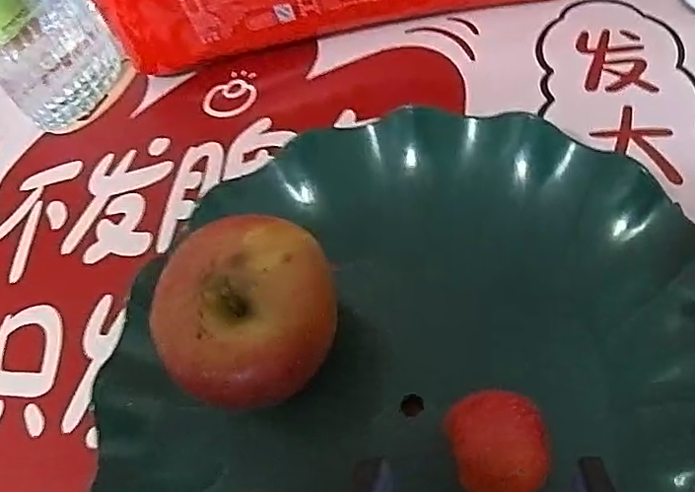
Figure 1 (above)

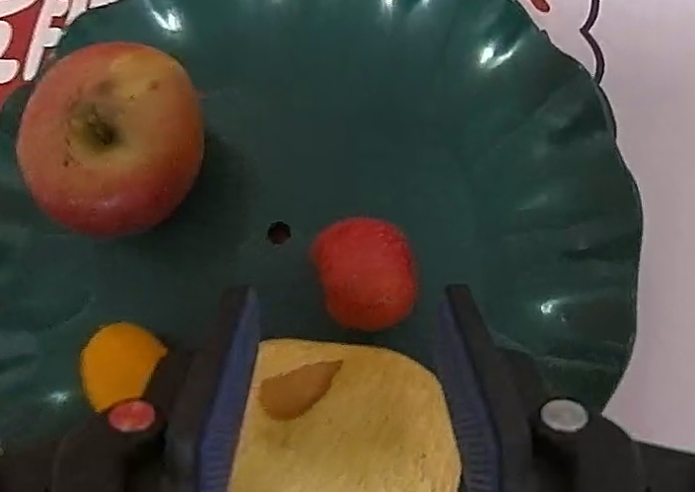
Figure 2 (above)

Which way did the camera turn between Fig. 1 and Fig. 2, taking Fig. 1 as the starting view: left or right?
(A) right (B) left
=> A
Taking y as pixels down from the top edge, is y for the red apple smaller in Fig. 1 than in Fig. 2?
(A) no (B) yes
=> A
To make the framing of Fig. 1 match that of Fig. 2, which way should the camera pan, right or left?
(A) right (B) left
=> A
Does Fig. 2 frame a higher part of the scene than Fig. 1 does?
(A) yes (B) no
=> B
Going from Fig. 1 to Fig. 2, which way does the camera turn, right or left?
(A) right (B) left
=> A
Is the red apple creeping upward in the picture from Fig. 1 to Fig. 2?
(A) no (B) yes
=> B
